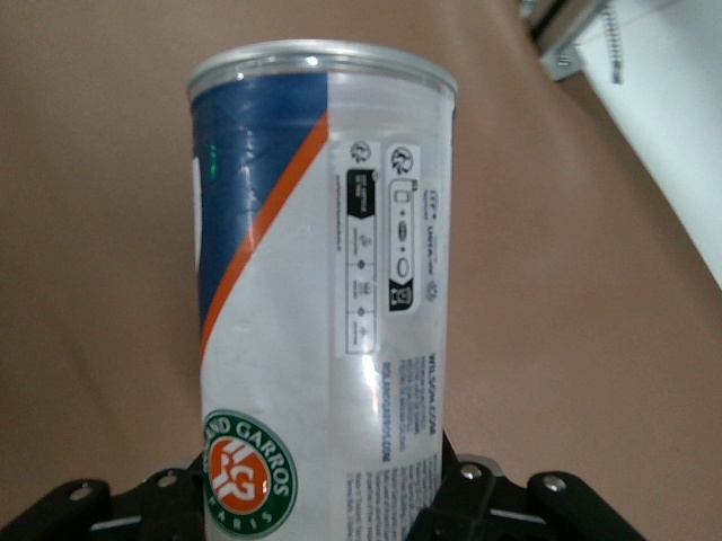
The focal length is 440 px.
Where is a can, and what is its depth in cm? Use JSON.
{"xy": [322, 293], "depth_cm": 9.3}
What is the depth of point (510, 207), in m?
0.373
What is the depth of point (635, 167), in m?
0.389
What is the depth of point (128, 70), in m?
0.353
